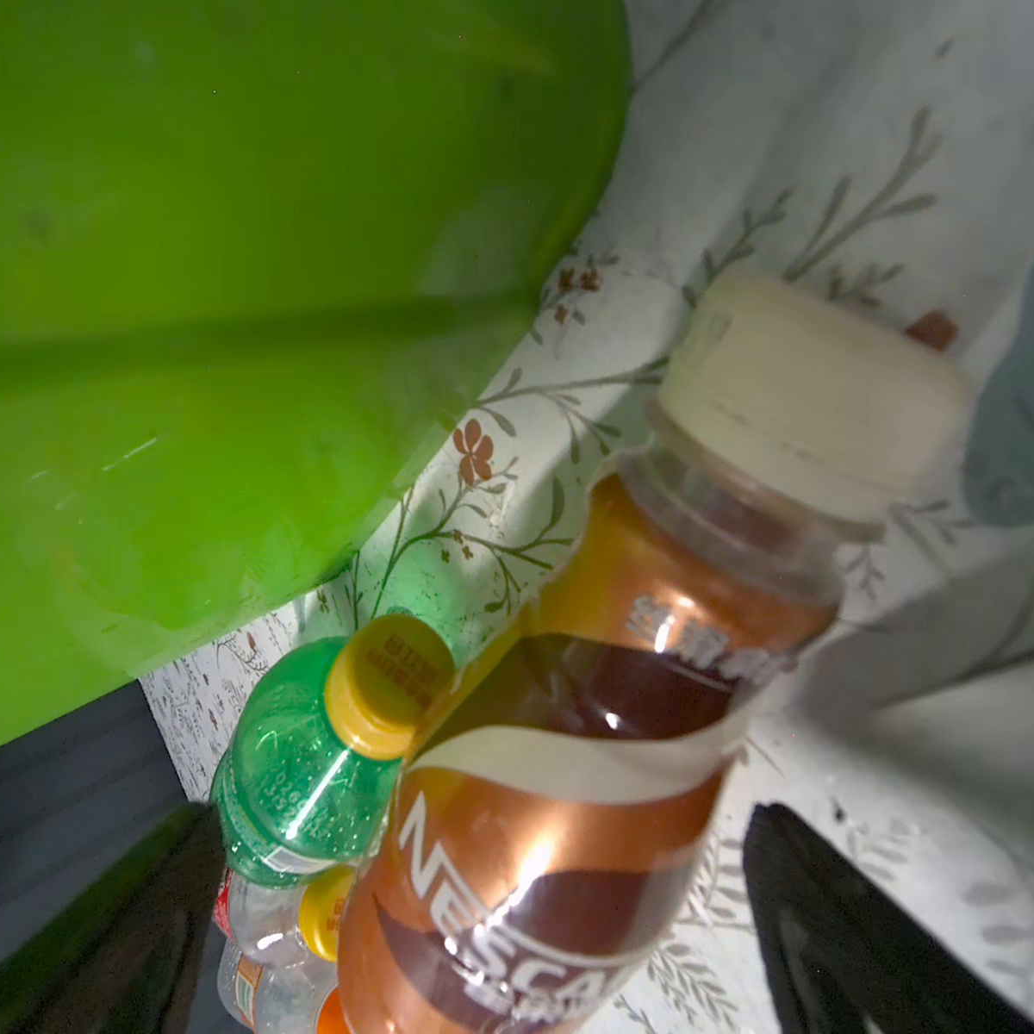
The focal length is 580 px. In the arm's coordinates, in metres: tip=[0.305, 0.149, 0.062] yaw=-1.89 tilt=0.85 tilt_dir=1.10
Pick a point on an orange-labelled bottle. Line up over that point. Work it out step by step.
Orange-labelled bottle: at (523, 888)
Spot straight below the gripper: (478, 836)
Gap right in the image: about 0.011 m
Gap up in the image: about 0.001 m
Image right, in the arm's axes = (cos(yaw), sin(yaw)) = (cos(-1.89), sin(-1.89)) = (-0.314, -0.949)
Image up, in the arm's axes = (-sin(yaw), cos(yaw)) = (0.949, -0.314)
Move = gap right * image right + gap up * image up = 0.011 * (-0.314, -0.949) + 0.001 * (0.949, -0.314) = (-0.003, -0.011) m
New position = tip + move = (0.305, 0.149) + (-0.003, -0.011) = (0.302, 0.138) m
Length of the move = sqrt((-0.003)^2 + (-0.011)^2) = 0.011 m
Lined up to begin with (within 0.02 m)? 0.011 < 0.02, so yes
